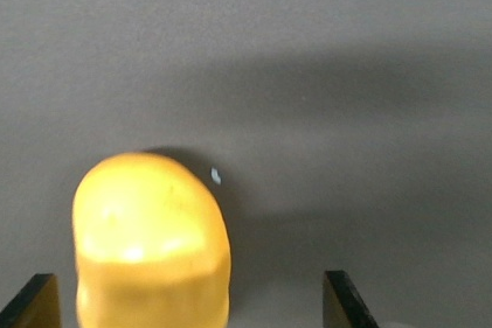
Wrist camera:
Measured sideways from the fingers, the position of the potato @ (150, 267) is 1.5 cm to the left.
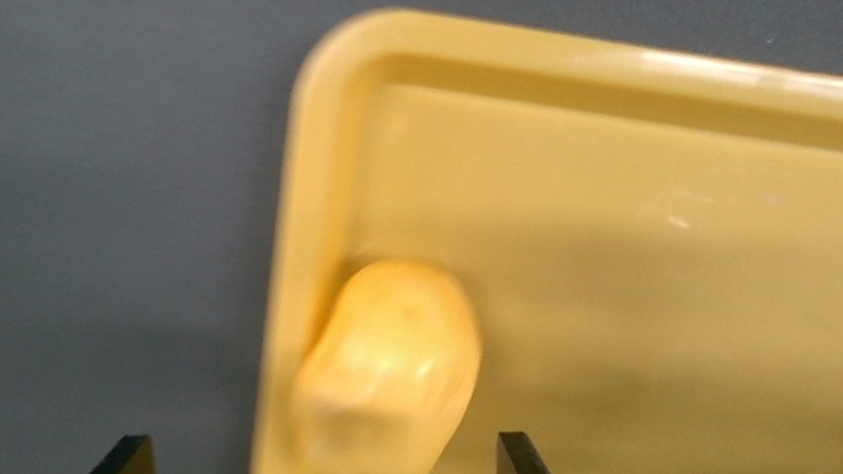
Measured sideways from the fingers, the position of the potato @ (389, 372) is 2.0 cm to the right.
